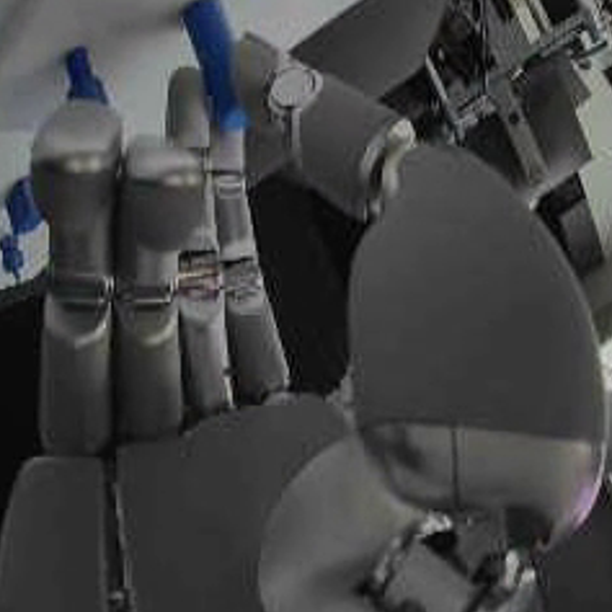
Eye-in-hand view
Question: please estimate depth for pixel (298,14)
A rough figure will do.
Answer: 16 cm

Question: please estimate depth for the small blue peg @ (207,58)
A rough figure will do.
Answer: 10 cm

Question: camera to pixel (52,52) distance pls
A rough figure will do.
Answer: 8 cm

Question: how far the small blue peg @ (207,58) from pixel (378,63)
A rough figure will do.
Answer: 31 cm

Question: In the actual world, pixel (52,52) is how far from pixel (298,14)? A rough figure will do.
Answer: 13 cm

